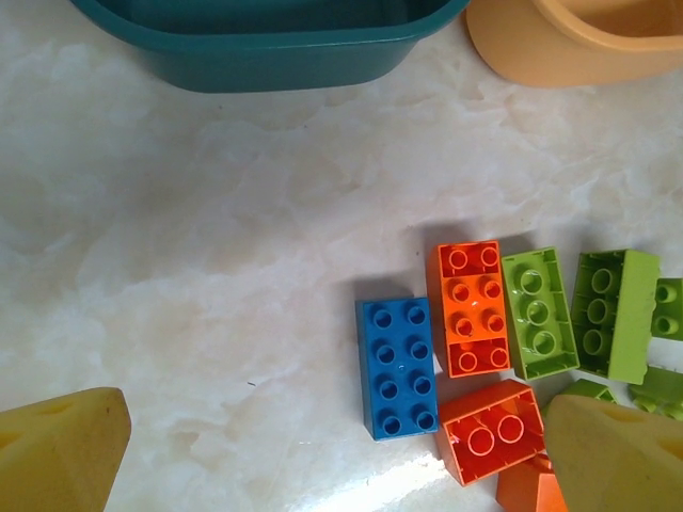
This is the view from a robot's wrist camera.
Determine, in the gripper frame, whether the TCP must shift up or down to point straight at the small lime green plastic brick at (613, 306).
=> For pointing at the small lime green plastic brick at (613, 306), the required vertical shift in the tool frame is down.
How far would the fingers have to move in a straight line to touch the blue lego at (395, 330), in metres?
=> Roughly 0.104 metres.
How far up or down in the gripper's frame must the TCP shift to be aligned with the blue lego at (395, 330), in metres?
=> In the end effector's frame, the vertical correction needed to align with the blue lego at (395, 330) is 0.043 metres down.
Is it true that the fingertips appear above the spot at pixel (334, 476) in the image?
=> Yes.
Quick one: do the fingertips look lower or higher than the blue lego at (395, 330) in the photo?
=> In the photo, the fingertips appear lower than the blue lego at (395, 330).
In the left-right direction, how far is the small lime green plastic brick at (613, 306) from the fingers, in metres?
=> 0.138 metres right, roughly.
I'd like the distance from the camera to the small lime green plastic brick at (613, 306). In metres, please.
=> The camera is 0.208 metres from the small lime green plastic brick at (613, 306).
